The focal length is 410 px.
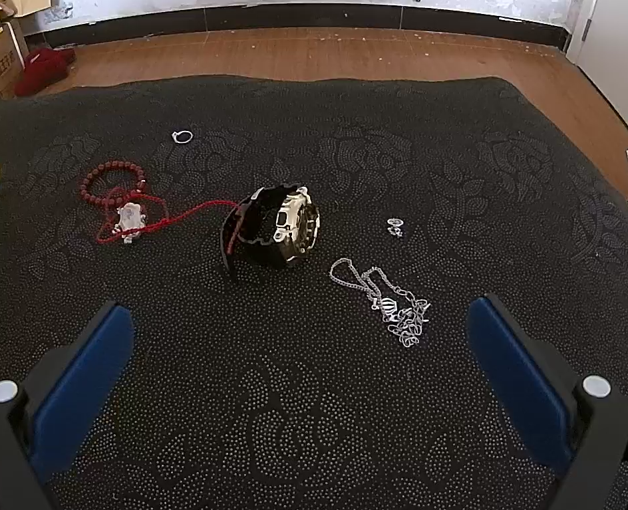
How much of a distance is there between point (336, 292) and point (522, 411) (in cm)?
22.3

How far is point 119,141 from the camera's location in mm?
388

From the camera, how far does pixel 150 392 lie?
25.0cm

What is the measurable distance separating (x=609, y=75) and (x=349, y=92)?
1449 millimetres

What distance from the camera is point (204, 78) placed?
0.460 meters

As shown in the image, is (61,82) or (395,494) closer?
(395,494)

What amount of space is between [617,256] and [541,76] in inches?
53.60

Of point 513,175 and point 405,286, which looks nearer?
point 405,286

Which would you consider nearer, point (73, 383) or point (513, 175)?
point (73, 383)

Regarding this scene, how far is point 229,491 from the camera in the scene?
21.6cm

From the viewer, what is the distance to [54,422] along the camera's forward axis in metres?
0.066

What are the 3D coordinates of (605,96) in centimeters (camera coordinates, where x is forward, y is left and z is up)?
(124.3, -119.5, 58.1)

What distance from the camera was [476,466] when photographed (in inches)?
8.80

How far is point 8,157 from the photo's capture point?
0.377 metres

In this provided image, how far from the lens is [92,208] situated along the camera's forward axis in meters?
0.338

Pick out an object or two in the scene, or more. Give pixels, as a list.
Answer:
- chain (387,299)

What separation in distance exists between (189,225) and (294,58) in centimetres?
117.4

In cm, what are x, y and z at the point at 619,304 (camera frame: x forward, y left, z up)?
(28.4, -26.6, -5.6)
